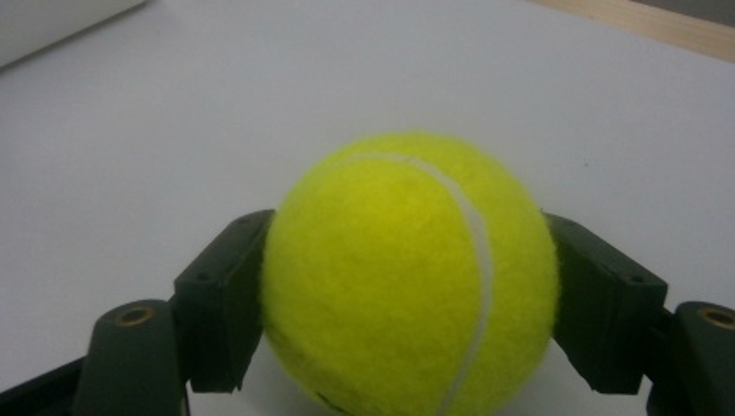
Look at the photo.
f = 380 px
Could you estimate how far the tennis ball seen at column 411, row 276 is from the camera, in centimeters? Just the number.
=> 5.7
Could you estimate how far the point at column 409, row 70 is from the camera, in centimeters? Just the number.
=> 20.4
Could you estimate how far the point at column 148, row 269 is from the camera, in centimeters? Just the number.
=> 13.4
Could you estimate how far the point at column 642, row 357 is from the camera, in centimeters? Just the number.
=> 6.9
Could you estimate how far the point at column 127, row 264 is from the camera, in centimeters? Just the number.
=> 13.5
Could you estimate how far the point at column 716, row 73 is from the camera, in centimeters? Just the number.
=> 20.5
